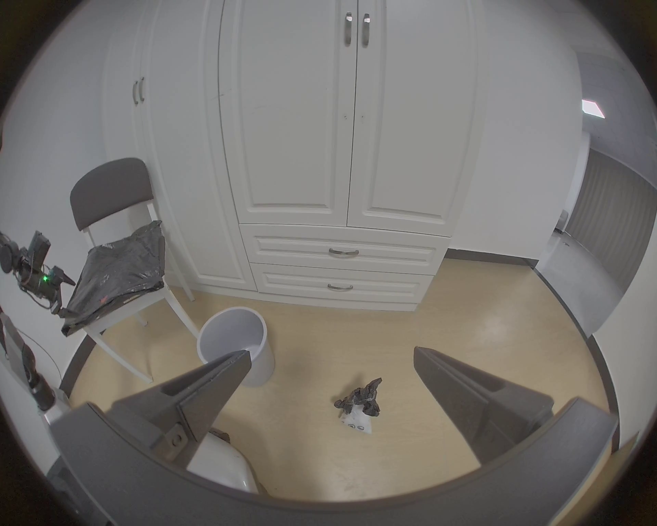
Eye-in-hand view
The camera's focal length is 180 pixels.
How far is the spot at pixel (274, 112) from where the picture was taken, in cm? Roughly 38.5 centimetres from the viewpoint.
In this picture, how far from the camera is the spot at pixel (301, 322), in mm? About 797 millimetres.
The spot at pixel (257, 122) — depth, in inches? It's 15.8 inches away.
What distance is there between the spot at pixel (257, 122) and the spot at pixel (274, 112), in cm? Best guess: 5.9 centimetres.
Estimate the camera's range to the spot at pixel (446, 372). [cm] The spot at pixel (446, 372) sits about 6.1 centimetres away.
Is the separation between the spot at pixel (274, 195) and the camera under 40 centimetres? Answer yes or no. No
